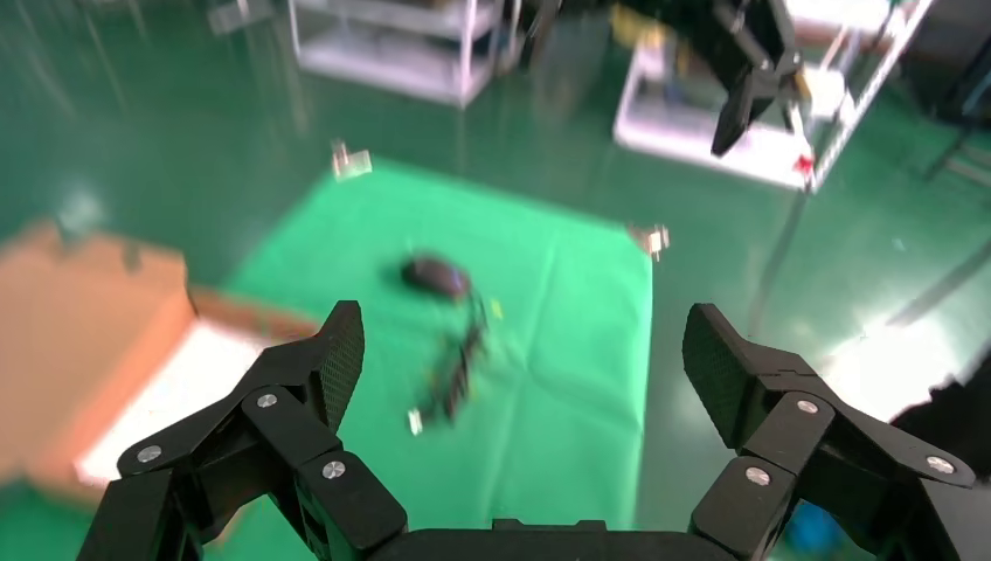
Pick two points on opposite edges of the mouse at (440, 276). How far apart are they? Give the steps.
True span ≈ 9.6 cm
Edge pixels: (404, 265), (471, 287)
Apparent span = √((471 − 404)² + (287 − 265)²) = 71 px
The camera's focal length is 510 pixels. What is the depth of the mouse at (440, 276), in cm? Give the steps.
Distance from the camera = focal length × true span ÷ apparent span = 510 × 9.6 ÷ 71 = 69.0 cm
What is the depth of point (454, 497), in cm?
51.0
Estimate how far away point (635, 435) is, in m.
0.580
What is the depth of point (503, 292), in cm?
70.0
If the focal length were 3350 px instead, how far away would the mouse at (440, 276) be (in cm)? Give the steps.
Distance from the camera = focal length × true span ÷ apparent span = 3350 × 9.6 ÷ 71 = 453.0 cm
